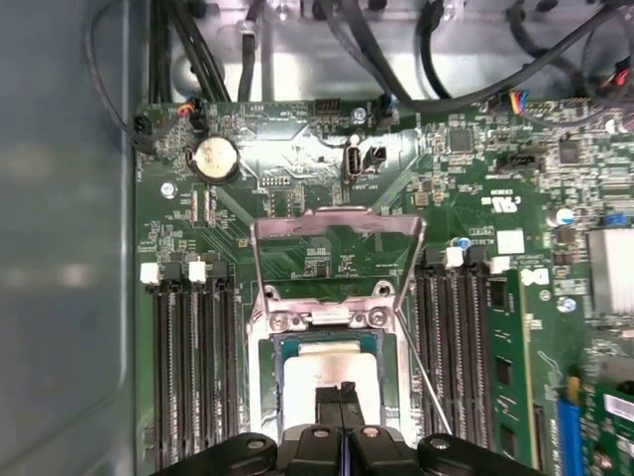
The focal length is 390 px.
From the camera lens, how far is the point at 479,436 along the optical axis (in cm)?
18.5

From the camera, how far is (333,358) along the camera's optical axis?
0.18 m

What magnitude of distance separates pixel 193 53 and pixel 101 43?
0.05 m

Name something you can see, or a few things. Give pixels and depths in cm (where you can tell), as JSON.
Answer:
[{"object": "thin wire locking lever", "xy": [421, 369]}, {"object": "cpu cover", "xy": [337, 220], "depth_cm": 19.3}]

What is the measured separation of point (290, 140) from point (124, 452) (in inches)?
6.41

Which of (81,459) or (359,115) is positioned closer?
(81,459)

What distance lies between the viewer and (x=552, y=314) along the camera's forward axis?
19.5cm

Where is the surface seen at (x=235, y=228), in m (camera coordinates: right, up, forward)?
(-0.038, 0.007, 0.190)

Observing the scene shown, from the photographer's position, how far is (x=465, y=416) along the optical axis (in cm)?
18.5

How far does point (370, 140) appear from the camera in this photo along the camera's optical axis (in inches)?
7.79

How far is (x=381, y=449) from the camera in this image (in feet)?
0.32

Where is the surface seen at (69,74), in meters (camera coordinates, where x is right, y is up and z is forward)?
(-0.088, 0.060, 0.140)

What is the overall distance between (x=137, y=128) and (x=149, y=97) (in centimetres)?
3.3

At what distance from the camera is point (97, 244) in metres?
0.16

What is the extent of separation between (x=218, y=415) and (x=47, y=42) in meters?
0.16

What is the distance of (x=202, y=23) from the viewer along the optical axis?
21.6 cm

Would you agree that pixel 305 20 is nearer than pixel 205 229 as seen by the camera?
No

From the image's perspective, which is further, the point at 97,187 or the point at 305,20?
the point at 305,20
